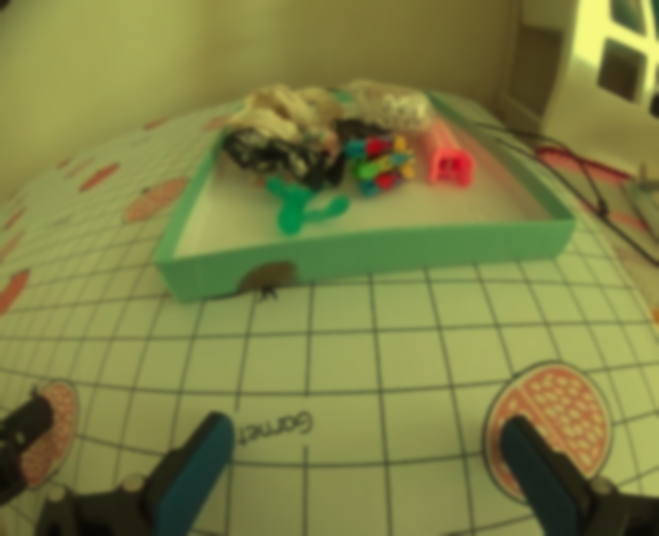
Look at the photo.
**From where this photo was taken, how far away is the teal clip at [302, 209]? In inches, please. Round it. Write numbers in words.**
Seven inches.

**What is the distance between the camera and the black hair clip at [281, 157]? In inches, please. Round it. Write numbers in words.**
Eight inches.

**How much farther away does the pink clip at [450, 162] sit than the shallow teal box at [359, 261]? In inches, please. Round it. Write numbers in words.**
Three inches.

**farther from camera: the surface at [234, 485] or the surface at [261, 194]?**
The surface at [261, 194].

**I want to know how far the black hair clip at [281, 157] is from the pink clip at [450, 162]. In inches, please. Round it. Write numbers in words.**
Five inches.

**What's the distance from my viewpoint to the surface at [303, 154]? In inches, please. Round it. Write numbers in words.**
Eight inches.

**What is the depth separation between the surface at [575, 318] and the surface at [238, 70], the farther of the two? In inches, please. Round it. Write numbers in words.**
Fifteen inches.

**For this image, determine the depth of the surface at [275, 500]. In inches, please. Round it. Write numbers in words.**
Three inches.

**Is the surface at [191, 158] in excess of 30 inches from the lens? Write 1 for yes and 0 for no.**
0

